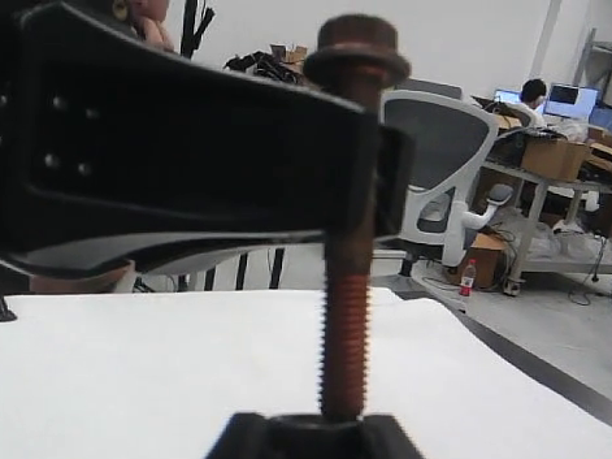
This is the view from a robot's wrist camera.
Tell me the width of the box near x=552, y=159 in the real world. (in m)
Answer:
0.20 meters
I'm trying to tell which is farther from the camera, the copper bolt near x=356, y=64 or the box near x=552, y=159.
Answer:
the box
